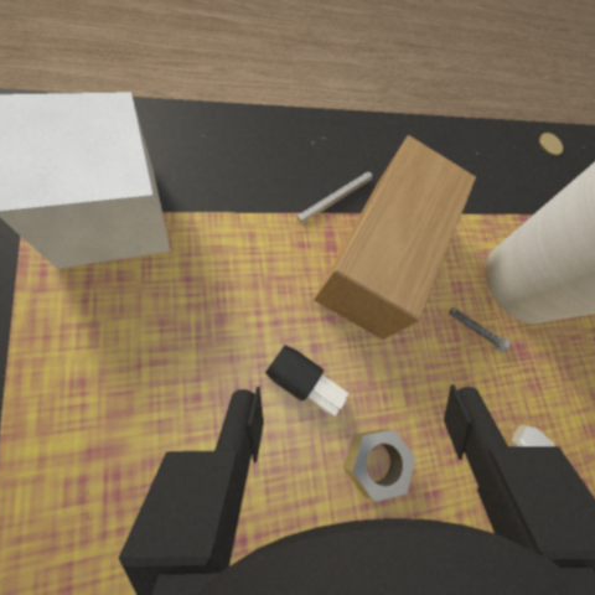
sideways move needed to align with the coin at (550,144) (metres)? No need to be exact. 0.16 metres right
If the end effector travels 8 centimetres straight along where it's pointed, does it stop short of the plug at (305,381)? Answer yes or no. no
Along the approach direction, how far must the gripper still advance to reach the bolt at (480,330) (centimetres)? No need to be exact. 8 centimetres
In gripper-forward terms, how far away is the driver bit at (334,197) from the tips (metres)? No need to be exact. 0.11 metres
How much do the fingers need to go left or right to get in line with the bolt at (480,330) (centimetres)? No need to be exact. 8 centimetres right
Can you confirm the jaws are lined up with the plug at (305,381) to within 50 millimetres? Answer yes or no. yes
